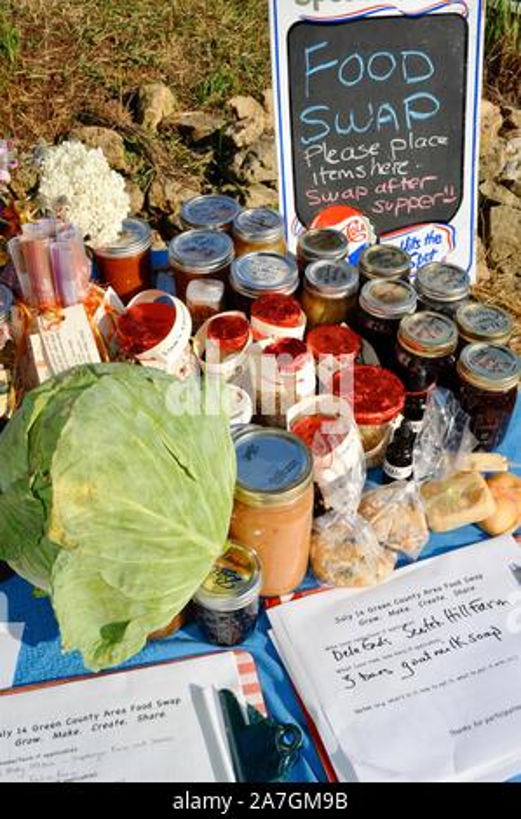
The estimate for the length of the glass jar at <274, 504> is 0.17 m.
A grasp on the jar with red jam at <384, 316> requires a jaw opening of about 0.06 m.
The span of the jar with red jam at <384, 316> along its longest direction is 0.10 m.
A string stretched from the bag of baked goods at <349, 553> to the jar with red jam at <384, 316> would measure 0.29 m.
